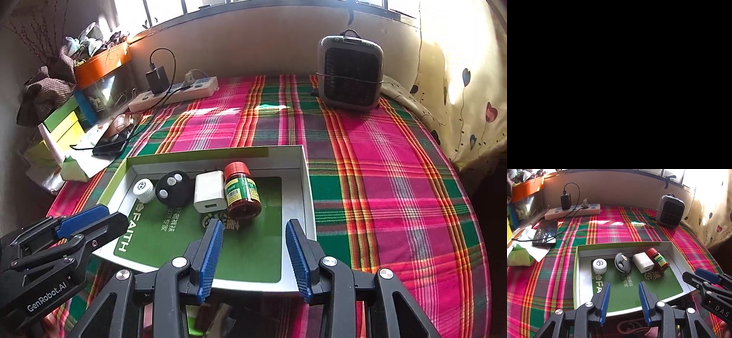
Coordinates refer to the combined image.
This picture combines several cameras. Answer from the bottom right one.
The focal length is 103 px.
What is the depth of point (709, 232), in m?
0.444
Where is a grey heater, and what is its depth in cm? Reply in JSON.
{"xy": [670, 211], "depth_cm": 35.2}
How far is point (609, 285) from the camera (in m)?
0.110
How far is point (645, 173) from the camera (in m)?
0.386
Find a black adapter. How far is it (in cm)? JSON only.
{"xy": [566, 202], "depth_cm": 32.6}
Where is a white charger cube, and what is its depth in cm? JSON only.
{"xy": [643, 262], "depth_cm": 20.7}
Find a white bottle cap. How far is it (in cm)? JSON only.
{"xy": [599, 266], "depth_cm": 18.7}
